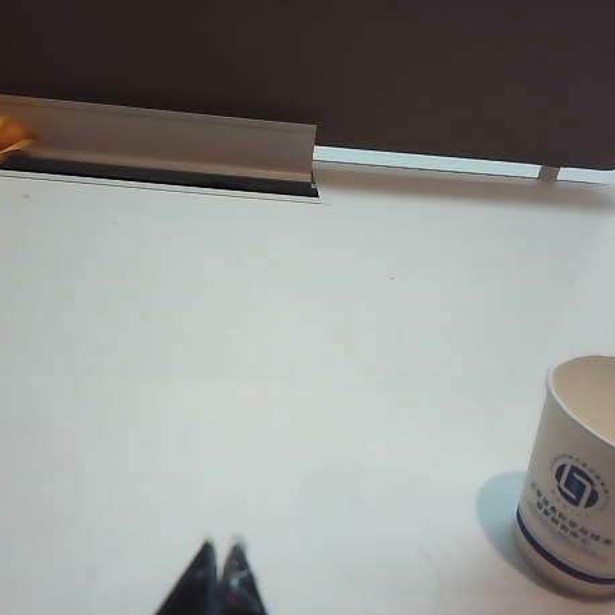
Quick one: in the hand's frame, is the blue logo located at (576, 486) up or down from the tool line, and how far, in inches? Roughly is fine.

It's 4 inches down.

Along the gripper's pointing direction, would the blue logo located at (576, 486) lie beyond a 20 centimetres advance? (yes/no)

no

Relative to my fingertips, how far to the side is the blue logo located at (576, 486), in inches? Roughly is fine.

About 5 inches to the right, I think.

